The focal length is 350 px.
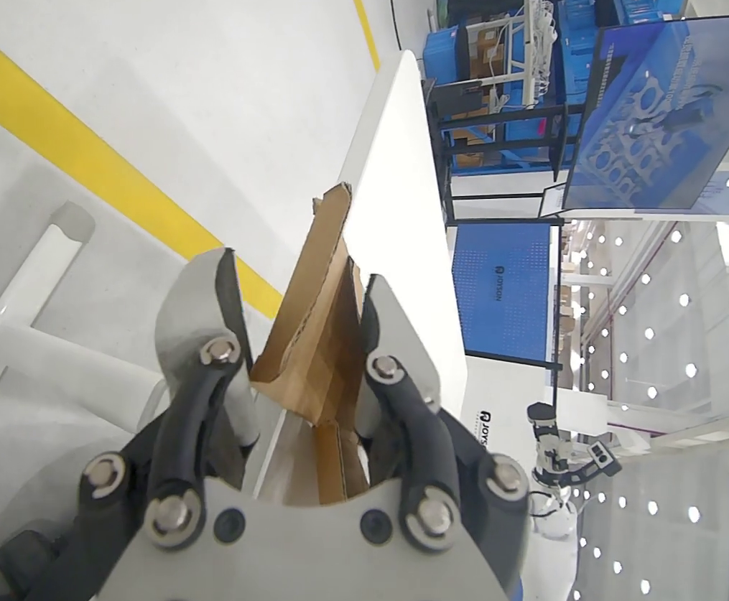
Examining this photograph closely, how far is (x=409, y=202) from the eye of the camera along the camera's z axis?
255 millimetres

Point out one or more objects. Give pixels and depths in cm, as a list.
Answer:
- carton (314, 302): 11.8 cm

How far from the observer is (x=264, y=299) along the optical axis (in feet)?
3.571

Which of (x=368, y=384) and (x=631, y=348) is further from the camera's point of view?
(x=631, y=348)

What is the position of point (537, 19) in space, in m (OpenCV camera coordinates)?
(1.161, -1.861, 2.276)

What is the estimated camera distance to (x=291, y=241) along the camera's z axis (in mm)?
1207

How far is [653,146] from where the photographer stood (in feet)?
7.078

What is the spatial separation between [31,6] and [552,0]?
144.76 inches

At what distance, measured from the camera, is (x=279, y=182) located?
110.3cm

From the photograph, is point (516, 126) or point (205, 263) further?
point (516, 126)

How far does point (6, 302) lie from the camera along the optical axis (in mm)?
430

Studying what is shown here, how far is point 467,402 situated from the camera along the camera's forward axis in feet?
11.284

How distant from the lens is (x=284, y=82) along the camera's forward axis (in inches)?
42.46

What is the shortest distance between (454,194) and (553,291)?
54.38 inches

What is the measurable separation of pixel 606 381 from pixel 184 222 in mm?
6062

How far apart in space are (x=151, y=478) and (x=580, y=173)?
2.961 metres

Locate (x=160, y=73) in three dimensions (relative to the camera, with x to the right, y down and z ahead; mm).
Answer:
(-441, -500, 656)

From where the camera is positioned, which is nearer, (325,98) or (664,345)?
(325,98)
